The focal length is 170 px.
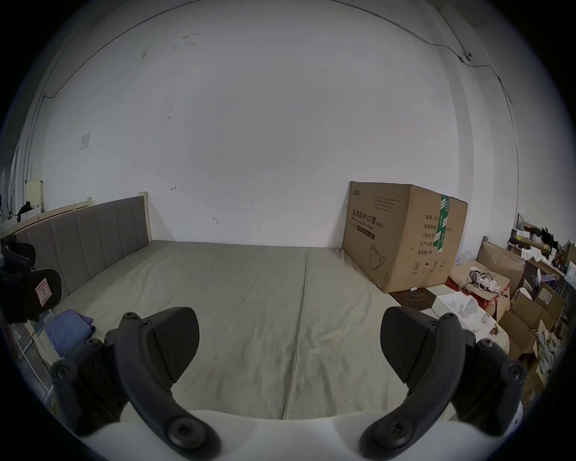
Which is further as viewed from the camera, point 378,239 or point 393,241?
point 378,239

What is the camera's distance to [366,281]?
76.7 cm

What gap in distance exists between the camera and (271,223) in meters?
1.15

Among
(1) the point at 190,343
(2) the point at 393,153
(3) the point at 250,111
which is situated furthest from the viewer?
(2) the point at 393,153

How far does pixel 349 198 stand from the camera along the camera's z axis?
114.5 centimetres

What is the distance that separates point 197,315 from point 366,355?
53.9cm

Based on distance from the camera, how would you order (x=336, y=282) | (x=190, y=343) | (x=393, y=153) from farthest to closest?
(x=393, y=153) → (x=336, y=282) → (x=190, y=343)

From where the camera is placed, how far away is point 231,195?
1075 millimetres

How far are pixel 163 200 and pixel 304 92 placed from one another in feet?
4.12

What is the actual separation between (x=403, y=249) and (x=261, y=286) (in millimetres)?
629

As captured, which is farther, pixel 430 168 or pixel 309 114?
pixel 430 168

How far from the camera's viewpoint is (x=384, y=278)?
0.69m

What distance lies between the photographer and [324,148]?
41.03 inches

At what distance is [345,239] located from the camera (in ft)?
3.92

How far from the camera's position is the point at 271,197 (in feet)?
3.62

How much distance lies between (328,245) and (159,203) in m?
1.31

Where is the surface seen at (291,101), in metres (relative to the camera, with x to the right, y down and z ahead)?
(0.026, -0.864, 0.931)

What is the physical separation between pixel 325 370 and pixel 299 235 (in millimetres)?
919

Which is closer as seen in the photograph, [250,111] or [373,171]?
[250,111]

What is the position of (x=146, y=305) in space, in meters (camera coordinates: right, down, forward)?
(-0.516, 0.274, 0.441)

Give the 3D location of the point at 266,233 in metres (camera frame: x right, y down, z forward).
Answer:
(-0.147, 0.015, 1.164)

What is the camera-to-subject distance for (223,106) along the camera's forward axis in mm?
901

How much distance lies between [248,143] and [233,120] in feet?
0.67
